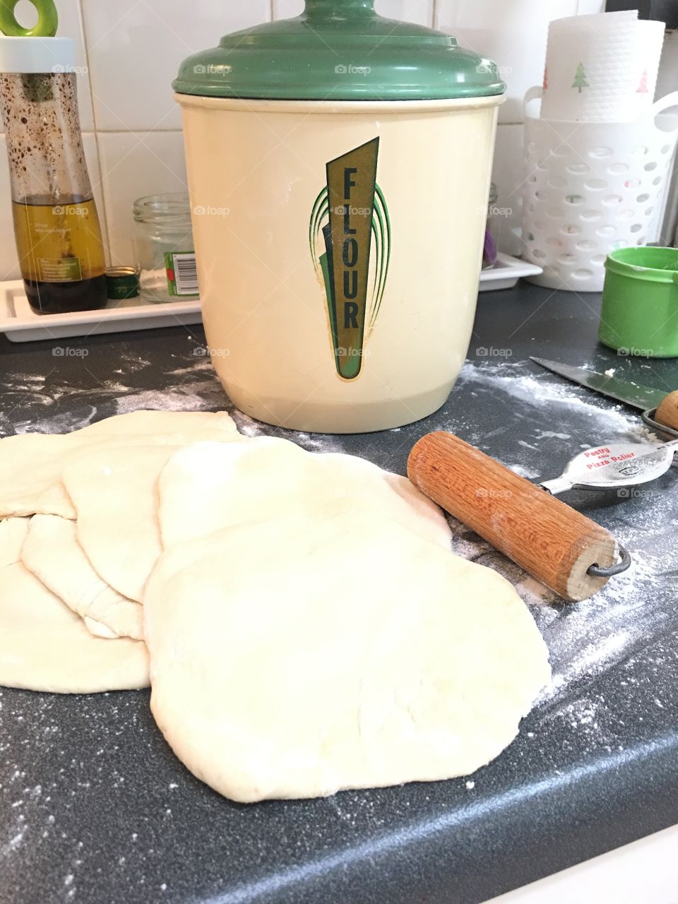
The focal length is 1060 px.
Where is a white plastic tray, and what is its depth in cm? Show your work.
Position in the image: (506, 273)
Edge pixels: (480, 281), (535, 264)
Size in the image = sqrt((535 - 480)**2 + (281 - 264)**2) = 58 px
Physical size ~ 4.6 cm
Depth = focal length * physical size / size in the image = 1060 * 4.6 / 58 = 84.1 cm
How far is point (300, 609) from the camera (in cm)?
48.3
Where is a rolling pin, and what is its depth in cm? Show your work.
Position in the image: (513, 514)
Edge pixels: (413, 448), (607, 580)
Size in the image = sqrt((607 - 413)**2 + (580 - 448)**2) = 235 px
Physical size ~ 11.4 cm
Depth = focal length * physical size / size in the image = 1060 * 11.4 / 235 = 51.4 cm
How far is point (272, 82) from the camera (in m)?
0.54
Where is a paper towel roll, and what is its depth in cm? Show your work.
Position in the image: (601, 67)
Edge pixels: (542, 106), (664, 26)
Size in the image = sqrt((664 - 542)**2 + (106 - 26)**2) = 146 px
Physical size ~ 10.4 cm
Depth = focal length * physical size / size in the image = 1060 * 10.4 / 146 = 75.5 cm
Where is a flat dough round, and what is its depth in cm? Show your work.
Position in the image: (335, 657)
Edge pixels: (150, 649), (549, 668)
Size in the image = sqrt((549 - 150)**2 + (668 - 649)**2) = 399 px
Physical size ~ 17.6 cm
Depth = focal length * physical size / size in the image = 1060 * 17.6 / 399 = 46.8 cm
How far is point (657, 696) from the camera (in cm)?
47.1
